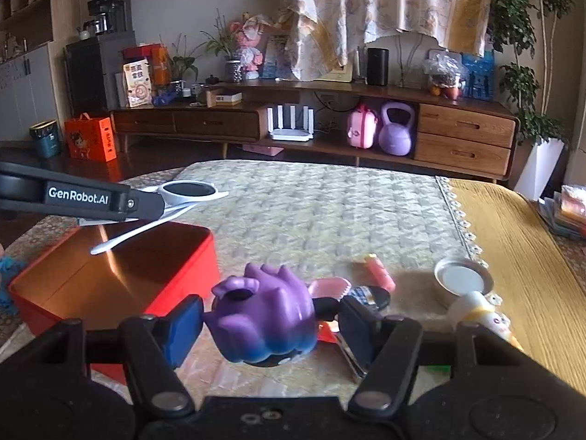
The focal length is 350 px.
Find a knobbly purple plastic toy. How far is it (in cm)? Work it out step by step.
Position in the image: (260, 322)
Endpoints: (212, 336), (309, 294)
Span in pixels = √((309 - 212)² + (336 - 294)²) = 106 px
Real span ≈ 4.0 cm
Depth = focal length · real span / span in pixels = 350 · 4.0 / 106 = 13.2 cm
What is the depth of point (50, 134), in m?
2.37
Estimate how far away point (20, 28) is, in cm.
240.5
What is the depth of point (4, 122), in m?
2.78
